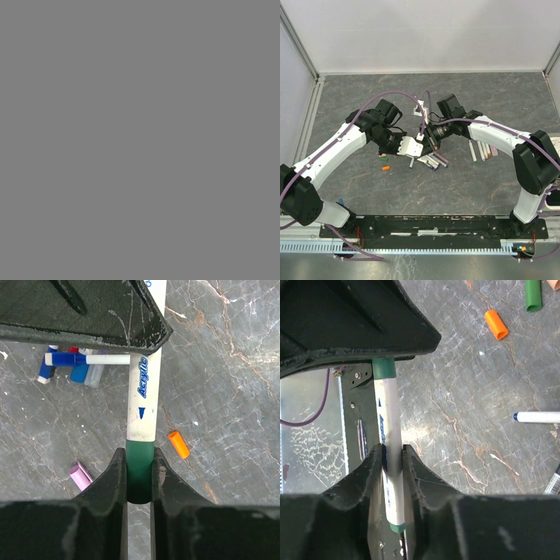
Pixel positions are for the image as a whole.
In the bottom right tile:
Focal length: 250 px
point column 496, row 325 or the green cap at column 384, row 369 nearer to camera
The green cap at column 384, row 369.

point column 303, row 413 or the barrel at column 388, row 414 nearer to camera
The barrel at column 388, row 414.

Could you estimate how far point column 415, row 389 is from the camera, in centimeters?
34.5 centimeters.

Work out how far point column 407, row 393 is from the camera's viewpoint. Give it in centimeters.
35.5 centimeters.

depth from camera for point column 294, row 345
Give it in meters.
0.091 meters.

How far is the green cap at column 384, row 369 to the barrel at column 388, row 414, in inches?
0.9 inches.

